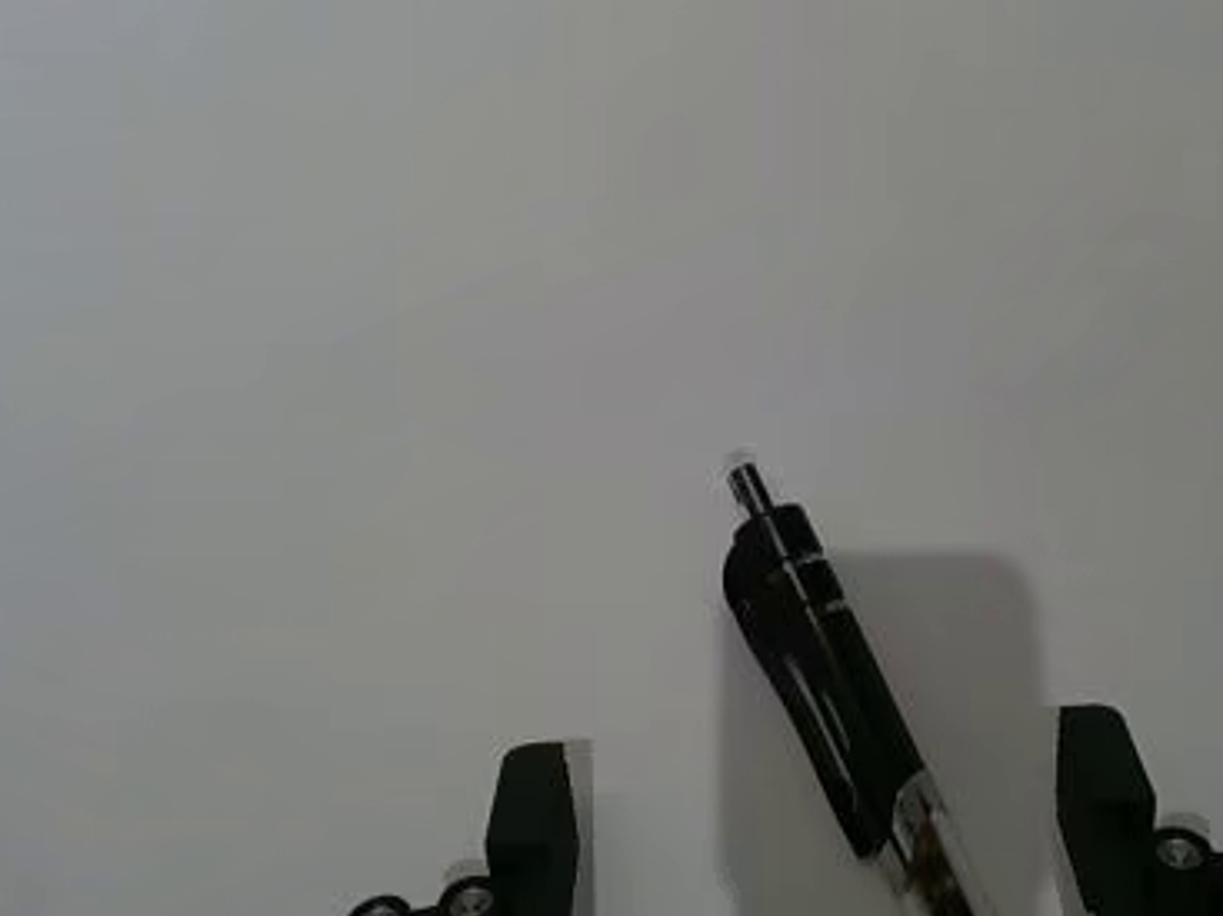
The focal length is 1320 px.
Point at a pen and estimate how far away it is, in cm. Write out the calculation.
Pixel: (791, 607)
Endpoints: (825, 789), (915, 746)
Apparent size = √((915 − 825)² + (789 − 746)²) = 100 px
Actual size ≈ 1.3 cm
Distance from the camera = focal length × actual size ÷ apparent size = 1320 × 1.3 ÷ 100 = 17.2 cm
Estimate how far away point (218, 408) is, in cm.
20.5
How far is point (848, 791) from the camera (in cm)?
16.8
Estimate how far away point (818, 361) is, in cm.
20.6
